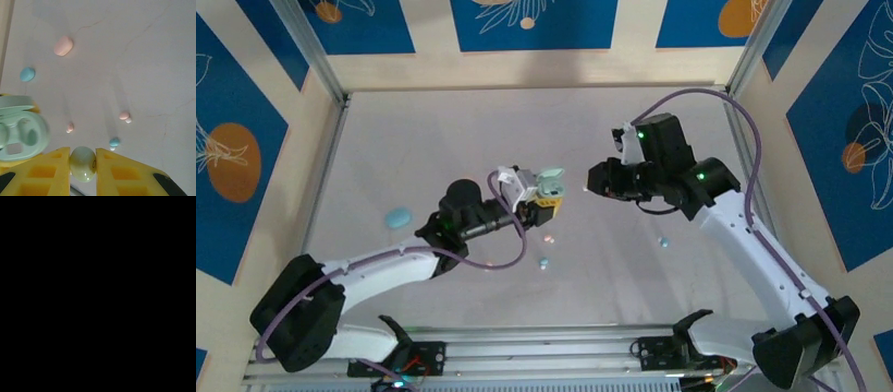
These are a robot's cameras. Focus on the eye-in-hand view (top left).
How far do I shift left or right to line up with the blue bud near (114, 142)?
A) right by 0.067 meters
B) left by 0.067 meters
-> A
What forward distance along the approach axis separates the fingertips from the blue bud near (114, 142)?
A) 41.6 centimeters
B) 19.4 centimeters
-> B
